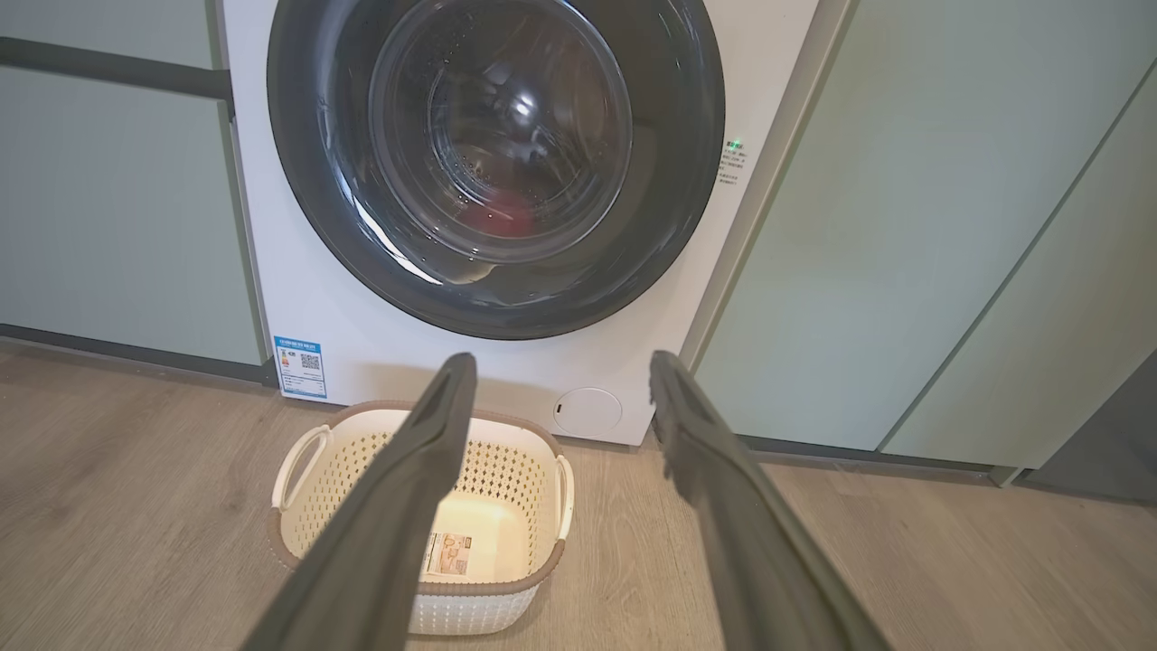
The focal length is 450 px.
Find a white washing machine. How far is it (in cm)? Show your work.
Position in the image: (500, 146)
Edge pixels: (249, 222), (730, 222)
Size in pixels = 730 - 249 = 481 px
True size: about 61.7 cm
Distance = focal length * true size / size in pixels = 450 * 61.7 / 481 = 57.7 cm
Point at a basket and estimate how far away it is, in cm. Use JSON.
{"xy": [508, 504], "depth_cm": 64.4}
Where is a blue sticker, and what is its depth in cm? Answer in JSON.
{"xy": [299, 353], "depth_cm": 67.2}
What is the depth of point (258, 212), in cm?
55.6
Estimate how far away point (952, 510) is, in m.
0.849
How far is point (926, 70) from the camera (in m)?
0.487
